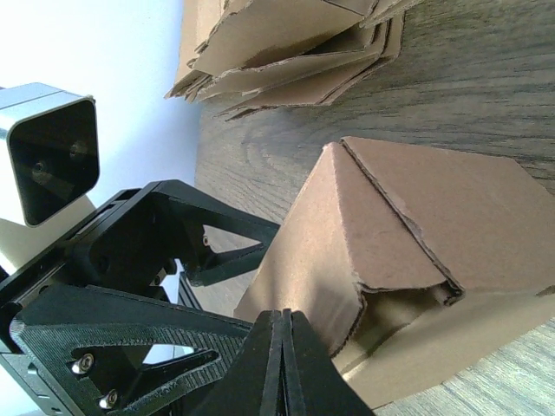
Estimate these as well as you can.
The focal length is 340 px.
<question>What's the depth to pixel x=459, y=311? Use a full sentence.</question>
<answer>The range from the camera to pixel x=459, y=311 is 8 centimetres.</answer>
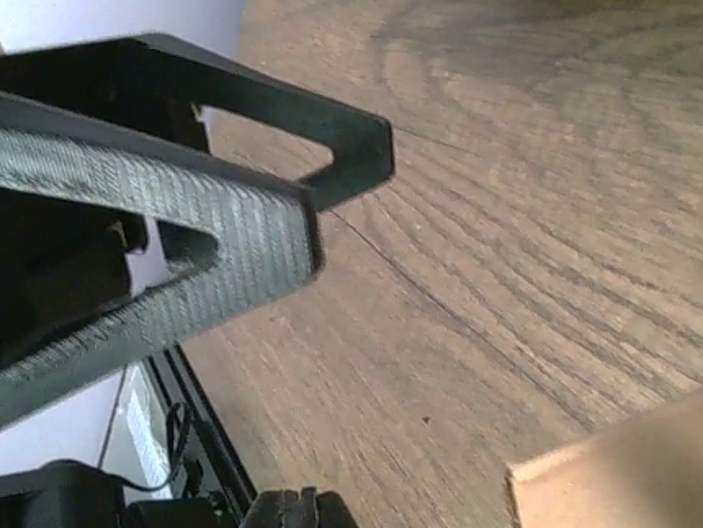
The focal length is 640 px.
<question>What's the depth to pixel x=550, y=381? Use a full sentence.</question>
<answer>The range from the camera to pixel x=550, y=381 is 24 centimetres.</answer>
